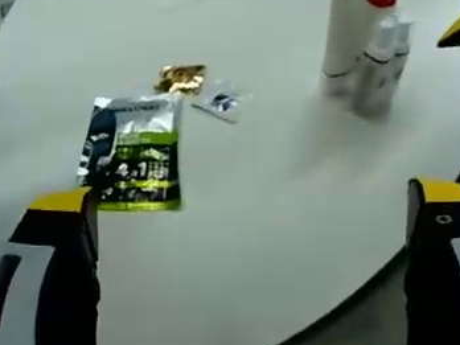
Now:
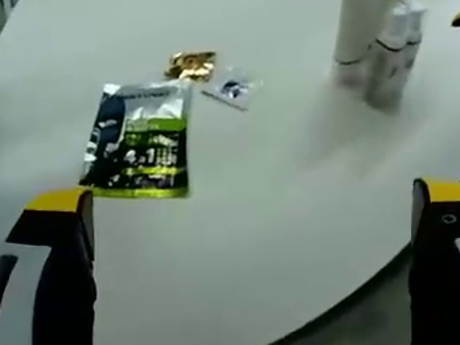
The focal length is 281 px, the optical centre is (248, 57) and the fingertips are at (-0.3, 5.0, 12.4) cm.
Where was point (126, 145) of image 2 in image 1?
[118, 159]
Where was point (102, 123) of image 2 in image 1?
[94, 137]
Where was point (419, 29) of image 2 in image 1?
[407, 41]
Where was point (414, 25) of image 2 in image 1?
[401, 37]
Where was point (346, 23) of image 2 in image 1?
[334, 36]
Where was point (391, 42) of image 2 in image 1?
[379, 55]
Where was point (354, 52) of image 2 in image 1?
[342, 64]
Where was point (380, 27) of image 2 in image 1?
[367, 39]
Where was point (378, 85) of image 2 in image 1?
[367, 96]
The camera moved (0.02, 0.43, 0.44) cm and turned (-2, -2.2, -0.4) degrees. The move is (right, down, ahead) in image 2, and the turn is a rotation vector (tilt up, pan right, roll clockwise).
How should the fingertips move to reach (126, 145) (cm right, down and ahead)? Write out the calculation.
Same point in image 1: (118, 159)
Lens distortion: too large to triangulate
Depth ≈ 26.8 cm
Right of the camera ≈ -12.9 cm
Down from the camera ≈ 9.4 cm
Offset = (right, down, depth) - fingertips = (-12.9, 9.4, 26.8) - (-0.3, 5.0, 12.4) = (-12.6, 4.4, 14.4) cm
Between the fingers? no
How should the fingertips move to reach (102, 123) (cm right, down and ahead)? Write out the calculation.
Same point in image 1: (94, 137)
Lens distortion: too large to triangulate
Depth ≈ 29.2 cm
Right of the camera ≈ -17.1 cm
Down from the camera ≈ 7.8 cm
Offset = (right, down, depth) - fingertips = (-17.1, 7.8, 29.2) - (-0.3, 5.0, 12.4) = (-16.8, 2.8, 16.8) cm
Between the fingers? no
